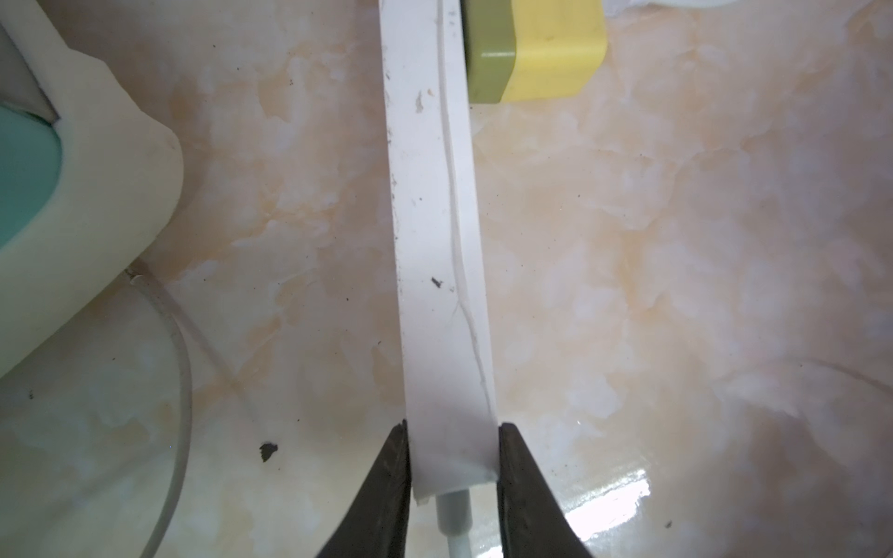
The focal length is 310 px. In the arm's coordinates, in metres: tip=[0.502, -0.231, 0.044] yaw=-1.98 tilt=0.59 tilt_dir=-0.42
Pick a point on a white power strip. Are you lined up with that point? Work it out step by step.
White power strip: at (435, 217)
Going straight down, the gripper lands at: (450, 444)
Gap right in the picture ≈ -0.005 m
Gap up in the picture ≈ 0.062 m
Picture right, in the arm's axes = (cos(yaw), sin(yaw)) = (cos(-1.98), sin(-1.98)) = (-0.398, -0.917)
Picture up, in the arm's axes = (-sin(yaw), cos(yaw)) = (0.917, -0.398)
Move = gap right · picture right + gap up · picture up = -0.005 · (-0.398, -0.917) + 0.062 · (0.917, -0.398) = (0.059, -0.020) m
Goal = tip + move = (0.502, -0.231) + (0.059, -0.020) = (0.561, -0.251) m
Distance to move = √(0.059² + (-0.020)²) = 0.062 m
Lined up (within 0.02 m)? 0.062 ≥ 0.02, so no
